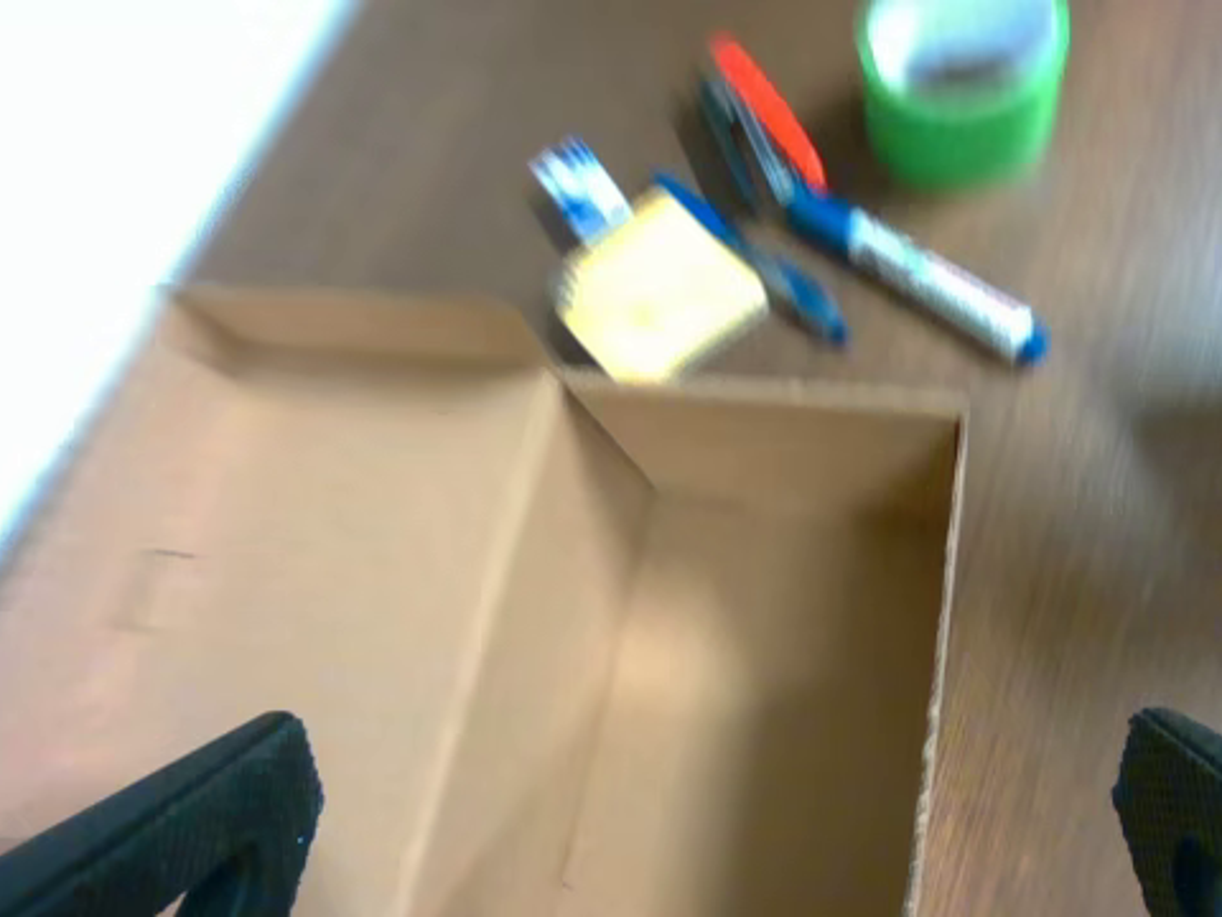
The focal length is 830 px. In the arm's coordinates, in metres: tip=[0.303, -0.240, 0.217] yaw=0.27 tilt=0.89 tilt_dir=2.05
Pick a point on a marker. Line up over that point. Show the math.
Marker: at (790, 284)
Where the gripper would land: (882, 798)
Error right in the image ≈ -0.026 m
Error up in the image ≈ 0.221 m
Image right, in the arm's axes = (cos(yaw), sin(yaw)) = (cos(0.27), sin(0.27)) = (0.964, 0.267)
Image up, in the arm's axes = (-sin(yaw), cos(yaw)) = (-0.267, 0.964)
Move = error right × image right + error up × image up = -0.026 × (0.964, 0.267) + 0.221 × (-0.267, 0.964) = (-0.084, 0.206) m
Target = tip + move = (0.303, -0.240) + (-0.084, 0.206) = (0.219, -0.034) m
Distance to move = √((-0.084)² + 0.206²) = 0.222 m
Already lined up (within 0.02 m)? 0.222 ≥ 0.02, so no
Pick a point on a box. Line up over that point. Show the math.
Box: at (576, 587)
Where the gripper would land: (882, 798)
Error right in the image ≈ -0.102 m
Error up in the image ≈ 0.072 m
Image right, in the arm's axes = (cos(yaw), sin(yaw)) = (cos(0.27), sin(0.27)) = (0.964, 0.267)
Image up, in the arm's axes = (-sin(yaw), cos(yaw)) = (-0.267, 0.964)
Move = error right × image right + error up × image up = -0.102 × (0.964, 0.267) + 0.072 × (-0.267, 0.964) = (-0.118, 0.042) m
Target = tip + move = (0.303, -0.240) + (-0.118, 0.042) = (0.185, -0.198) m
Distance to move = √((-0.118)² + 0.042²) = 0.125 m
Already lined up (within 0.02 m)? 0.125 ≥ 0.02, so no
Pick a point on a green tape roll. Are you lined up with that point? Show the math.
Green tape roll: at (961, 136)
Where the gripper would land: (882, 798)
Error right in the image ≈ 0.055 m
Error up in the image ≈ 0.267 m
Image right, in the arm's axes = (cos(yaw), sin(yaw)) = (cos(0.27), sin(0.27)) = (0.964, 0.267)
Image up, in the arm's axes = (-sin(yaw), cos(yaw)) = (-0.267, 0.964)
Move = error right × image right + error up × image up = 0.055 × (0.964, 0.267) + 0.267 × (-0.267, 0.964) = (-0.018, 0.272) m
Target = tip + move = (0.303, -0.240) + (-0.018, 0.272) = (0.285, 0.032) m
Distance to move = √((-0.018)² + 0.272²) = 0.273 m
Lined up (within 0.02 m)? 0.273 ≥ 0.02, so no
